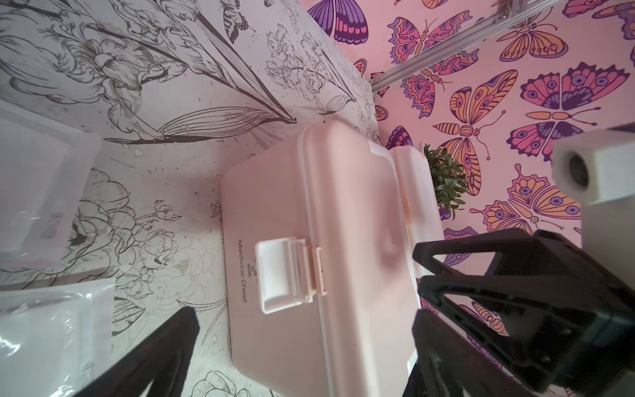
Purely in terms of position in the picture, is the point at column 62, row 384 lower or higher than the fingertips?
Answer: lower
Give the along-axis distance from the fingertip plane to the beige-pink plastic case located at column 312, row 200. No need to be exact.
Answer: roughly 8 cm
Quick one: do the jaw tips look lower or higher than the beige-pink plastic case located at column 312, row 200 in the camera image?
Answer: lower
